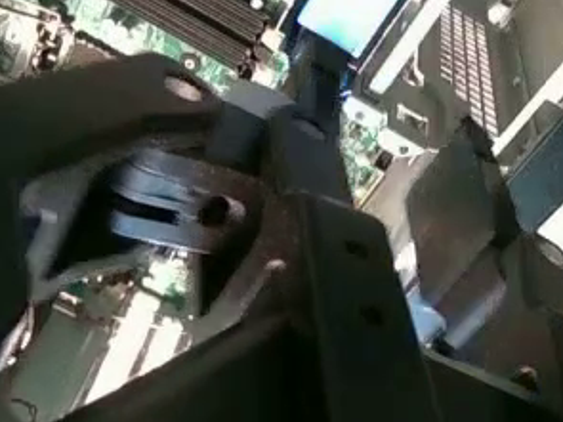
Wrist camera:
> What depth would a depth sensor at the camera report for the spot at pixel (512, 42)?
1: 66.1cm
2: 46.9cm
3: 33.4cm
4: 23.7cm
3: 33.4cm
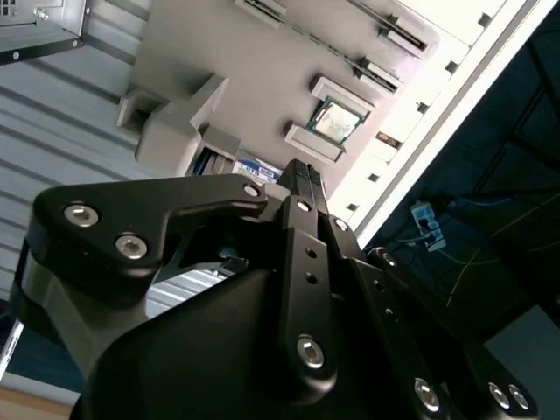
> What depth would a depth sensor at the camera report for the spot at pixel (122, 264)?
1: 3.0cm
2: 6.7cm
2: 6.7cm
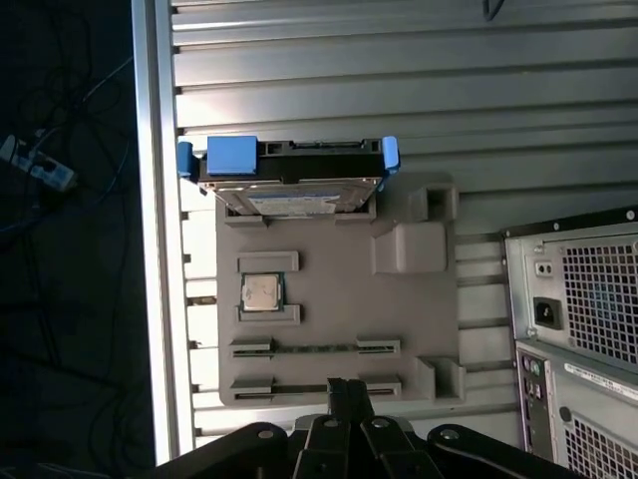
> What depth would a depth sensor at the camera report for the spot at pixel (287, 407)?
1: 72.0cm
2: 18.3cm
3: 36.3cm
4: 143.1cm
3: 36.3cm
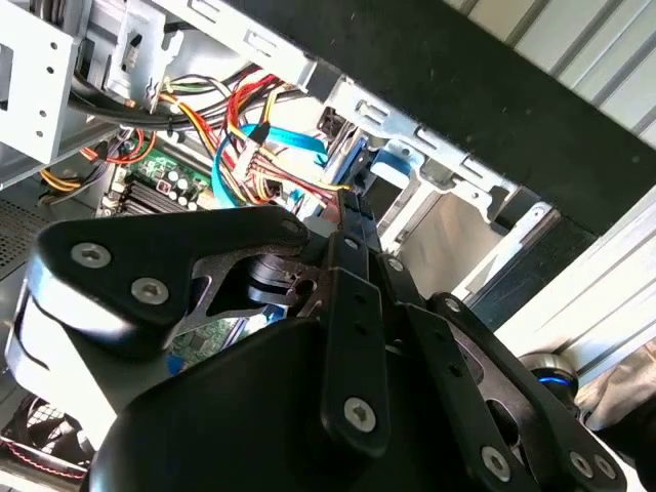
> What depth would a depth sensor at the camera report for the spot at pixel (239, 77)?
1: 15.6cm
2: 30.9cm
2: 30.9cm
